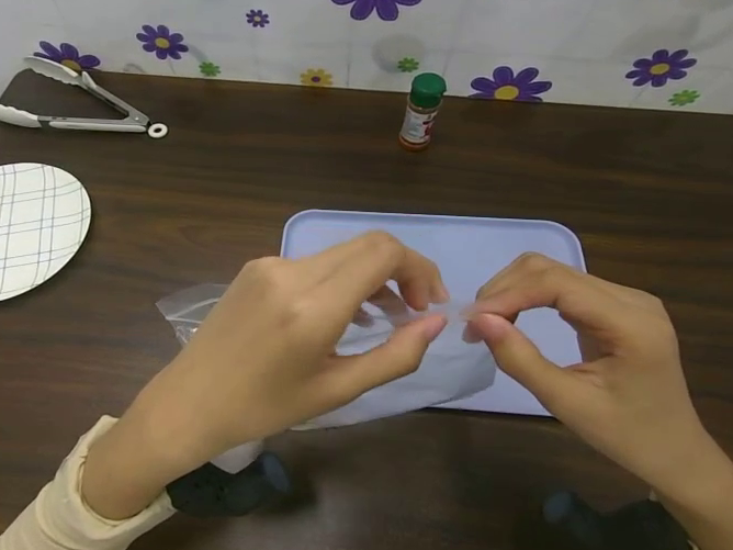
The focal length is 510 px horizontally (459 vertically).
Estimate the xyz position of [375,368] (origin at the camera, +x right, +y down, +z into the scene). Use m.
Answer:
(0.003, 0.040, 0.204)

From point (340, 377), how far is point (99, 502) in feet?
0.441

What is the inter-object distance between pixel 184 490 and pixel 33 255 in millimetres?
394

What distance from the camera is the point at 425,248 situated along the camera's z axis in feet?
1.650

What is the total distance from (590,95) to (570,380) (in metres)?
0.569

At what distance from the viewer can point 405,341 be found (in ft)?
0.681

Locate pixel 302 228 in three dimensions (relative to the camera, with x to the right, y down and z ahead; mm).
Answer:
(-65, -52, 512)

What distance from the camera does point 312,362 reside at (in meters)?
0.189

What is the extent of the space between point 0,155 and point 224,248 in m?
0.328

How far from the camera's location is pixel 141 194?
55.1cm

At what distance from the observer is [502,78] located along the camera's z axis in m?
0.639

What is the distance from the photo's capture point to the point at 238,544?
0.414m

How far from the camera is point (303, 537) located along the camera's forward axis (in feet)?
1.374

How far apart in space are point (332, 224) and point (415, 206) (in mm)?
120

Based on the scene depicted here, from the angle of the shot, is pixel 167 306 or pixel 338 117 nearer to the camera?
pixel 167 306

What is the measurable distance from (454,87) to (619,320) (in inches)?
21.09

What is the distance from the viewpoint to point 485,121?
0.665 metres

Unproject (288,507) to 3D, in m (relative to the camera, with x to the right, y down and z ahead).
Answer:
(-0.065, 0.210, 0.427)

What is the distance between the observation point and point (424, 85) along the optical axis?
53.6 centimetres
